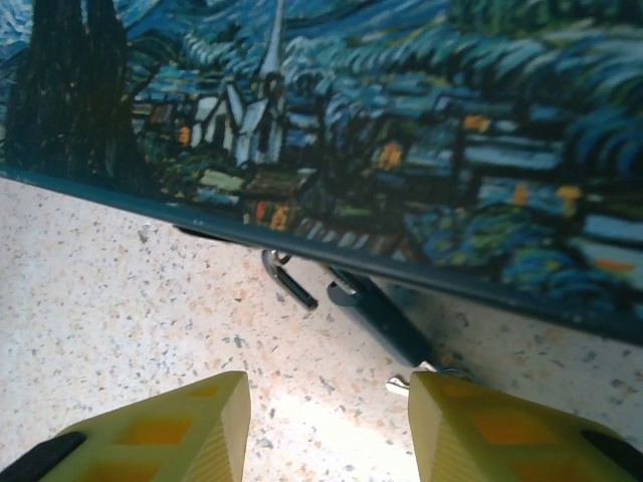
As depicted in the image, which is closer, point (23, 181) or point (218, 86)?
point (218, 86)

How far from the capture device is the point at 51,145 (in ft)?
0.276

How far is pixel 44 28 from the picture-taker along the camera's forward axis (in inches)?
3.46

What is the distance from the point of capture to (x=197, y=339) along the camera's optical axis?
0.535 feet

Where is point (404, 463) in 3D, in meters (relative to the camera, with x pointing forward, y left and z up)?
(0.119, -0.025, -0.067)

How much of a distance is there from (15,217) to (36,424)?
0.125 metres

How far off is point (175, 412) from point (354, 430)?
7.3 centimetres

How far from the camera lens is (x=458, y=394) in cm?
7.7

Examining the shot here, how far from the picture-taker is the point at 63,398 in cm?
20.9

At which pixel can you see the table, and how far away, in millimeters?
(121, 282), 189 millimeters

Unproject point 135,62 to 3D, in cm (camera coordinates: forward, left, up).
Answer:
(7.1, 3.4, 3.3)

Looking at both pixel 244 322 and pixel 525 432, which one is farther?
pixel 244 322

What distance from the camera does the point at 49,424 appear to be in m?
0.215

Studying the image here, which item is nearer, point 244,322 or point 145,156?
point 145,156

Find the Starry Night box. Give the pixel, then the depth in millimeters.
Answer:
(402,121), 46 millimeters

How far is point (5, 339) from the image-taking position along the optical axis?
0.796 feet

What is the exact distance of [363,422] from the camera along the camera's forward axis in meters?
0.126

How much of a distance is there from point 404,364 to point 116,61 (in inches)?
3.98

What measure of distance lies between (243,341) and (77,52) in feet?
0.349
